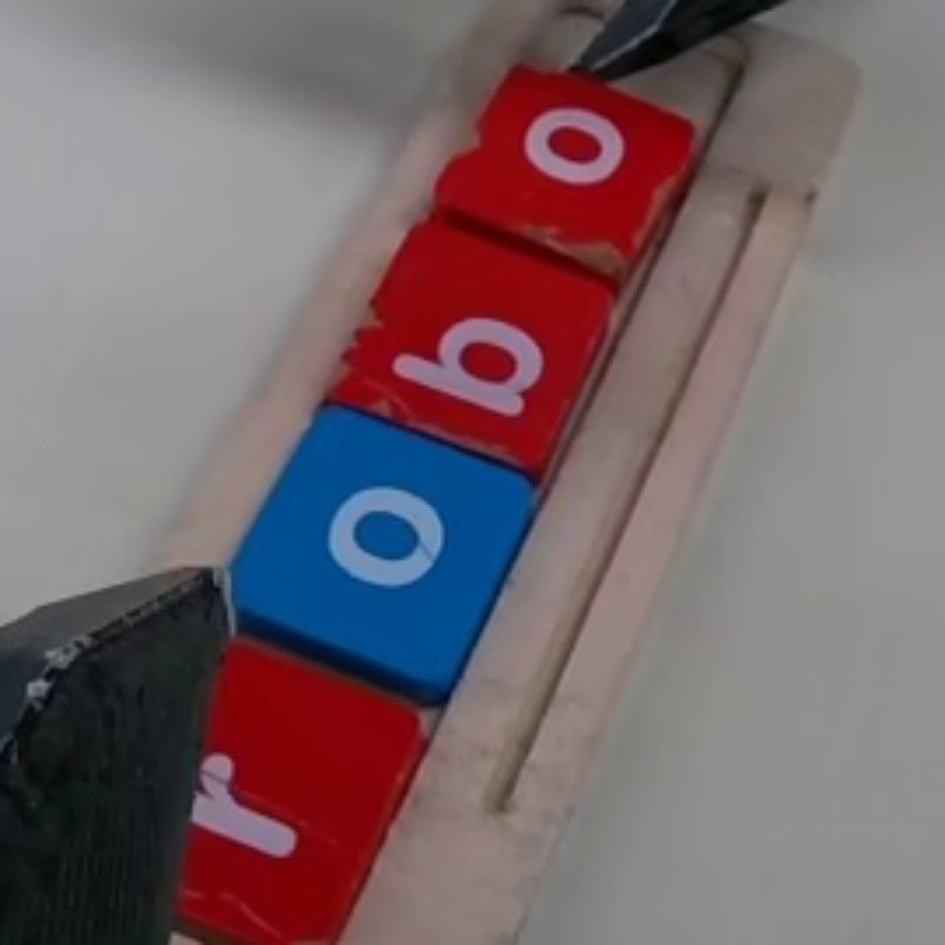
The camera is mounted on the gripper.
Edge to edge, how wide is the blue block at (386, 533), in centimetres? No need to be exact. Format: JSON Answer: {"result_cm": 3}
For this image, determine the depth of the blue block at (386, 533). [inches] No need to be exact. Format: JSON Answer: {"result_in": 7}
